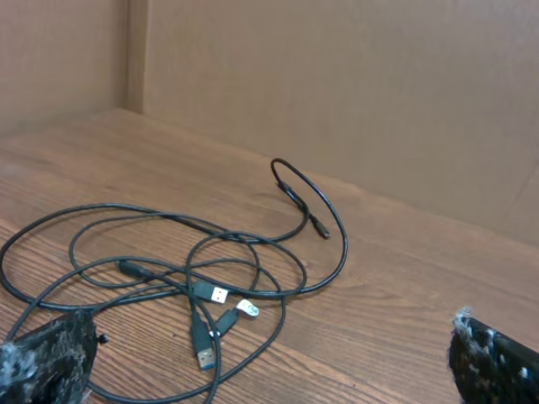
1. From the fingertips, how far forward (along the gripper axis) is the small plug at pixel 208,292?
Options: 28.9 cm | 12.6 cm | 19.1 cm | 8.3 cm
19.1 cm
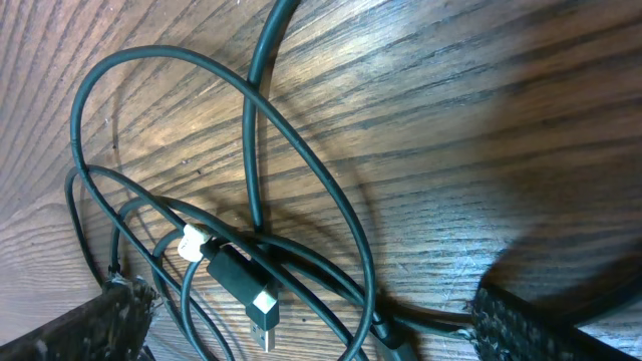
2. From the fingertips, how far forward (along the gripper axis) is the black USB plug at pixel 242,276 (centimeters)?
1.8 cm
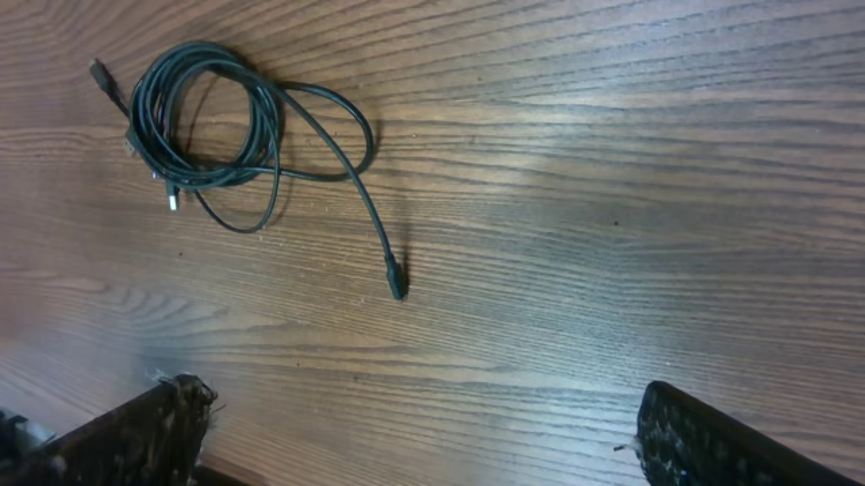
3. From the fingertips, how far forward (along the gripper axis) is the black plug at pixel 398,278?
Options: 18.4 cm | 30.3 cm
18.4 cm
